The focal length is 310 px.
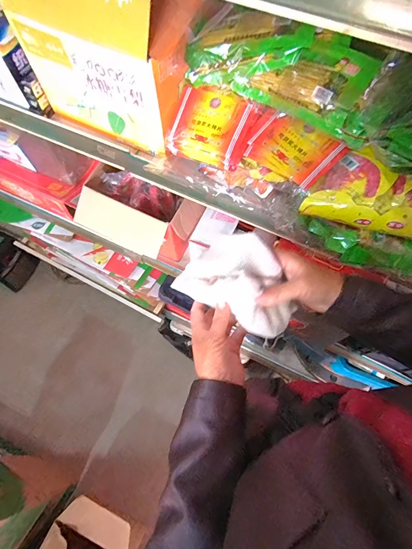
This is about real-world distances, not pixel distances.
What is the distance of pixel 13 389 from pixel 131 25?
124.5 cm

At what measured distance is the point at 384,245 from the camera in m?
0.52

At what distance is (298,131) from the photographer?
0.52 m

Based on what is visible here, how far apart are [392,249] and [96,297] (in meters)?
1.16

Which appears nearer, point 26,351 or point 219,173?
point 219,173

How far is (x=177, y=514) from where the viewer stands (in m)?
0.29

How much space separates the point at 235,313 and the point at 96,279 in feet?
2.95

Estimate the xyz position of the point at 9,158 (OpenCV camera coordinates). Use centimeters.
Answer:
(-58.7, -34.9, 91.5)

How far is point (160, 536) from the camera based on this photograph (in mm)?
288

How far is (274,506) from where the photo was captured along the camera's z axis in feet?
0.72

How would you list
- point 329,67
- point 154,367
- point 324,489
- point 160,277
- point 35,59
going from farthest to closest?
point 154,367 > point 160,277 > point 35,59 > point 329,67 > point 324,489

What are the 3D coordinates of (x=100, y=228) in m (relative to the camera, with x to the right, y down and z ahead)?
(-0.292, -0.127, 0.850)

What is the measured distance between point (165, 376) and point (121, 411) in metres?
0.23

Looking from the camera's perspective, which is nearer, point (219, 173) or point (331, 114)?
point (331, 114)

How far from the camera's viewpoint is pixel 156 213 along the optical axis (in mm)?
810

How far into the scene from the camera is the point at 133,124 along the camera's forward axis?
61.5cm

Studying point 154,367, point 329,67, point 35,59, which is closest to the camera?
point 329,67

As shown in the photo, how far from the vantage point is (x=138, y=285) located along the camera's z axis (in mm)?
1057

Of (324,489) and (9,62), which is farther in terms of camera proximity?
(9,62)

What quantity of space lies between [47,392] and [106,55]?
3.846 feet

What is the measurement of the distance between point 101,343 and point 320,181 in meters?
1.12

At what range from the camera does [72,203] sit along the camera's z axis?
902 millimetres

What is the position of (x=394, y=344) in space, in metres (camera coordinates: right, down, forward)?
(0.219, 0.081, 0.355)
